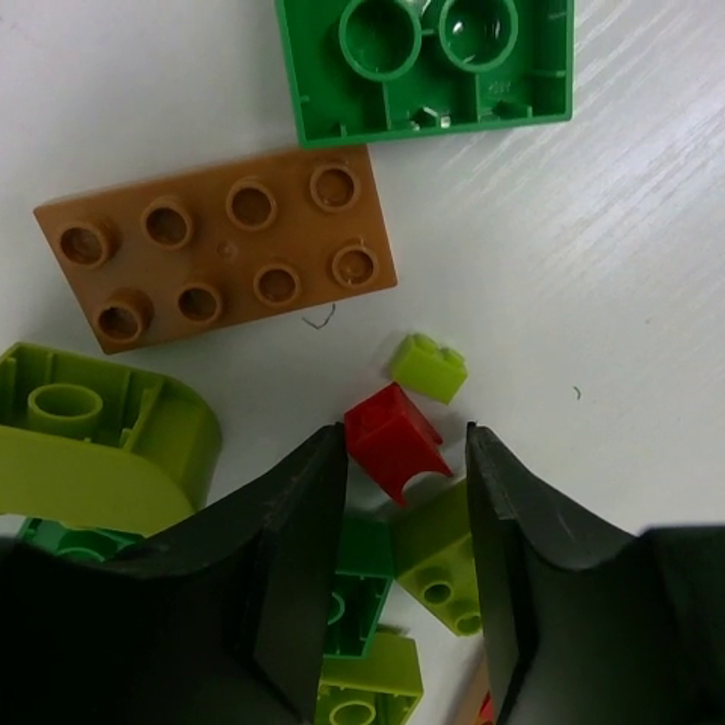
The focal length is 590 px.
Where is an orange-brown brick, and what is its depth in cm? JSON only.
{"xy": [213, 269], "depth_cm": 11.7}
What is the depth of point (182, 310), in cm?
11.8
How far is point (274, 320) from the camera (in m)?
0.135
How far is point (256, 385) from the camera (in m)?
0.141
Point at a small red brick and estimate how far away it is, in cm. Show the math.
Pixel: (391, 438)
Endpoints: (362, 400), (415, 474)
Apparent size = √((415 − 362)² + (474 − 400)²) = 91 px
Real size ≈ 2.2 cm
Distance from the camera = focal length × real size ÷ apparent size = 590 × 2.2 ÷ 91 = 14.3 cm
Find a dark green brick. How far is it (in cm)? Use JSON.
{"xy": [425, 61], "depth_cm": 10.4}
